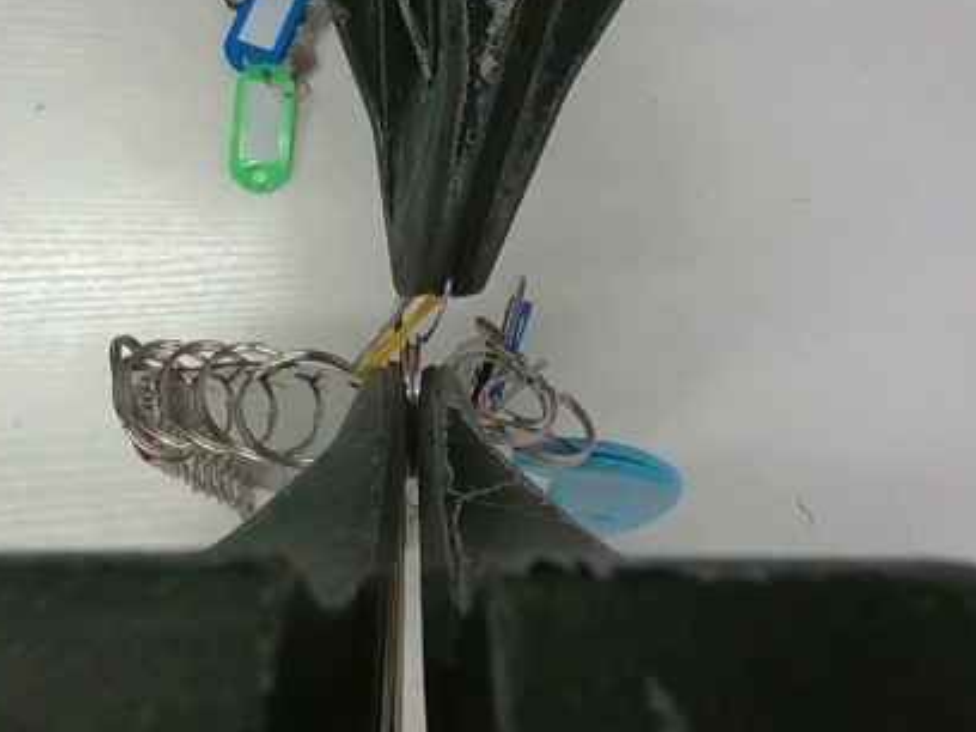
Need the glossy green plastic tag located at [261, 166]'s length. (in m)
0.048 metres or so.
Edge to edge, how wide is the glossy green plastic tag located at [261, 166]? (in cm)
About 2.2 centimetres across.
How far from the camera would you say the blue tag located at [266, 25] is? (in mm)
Somewhere near 349 millimetres.
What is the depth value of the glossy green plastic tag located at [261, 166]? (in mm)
The camera is 338 millimetres from the glossy green plastic tag located at [261, 166].
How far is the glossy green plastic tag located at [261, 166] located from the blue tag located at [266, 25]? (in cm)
Roughly 5.5 centimetres in a straight line.
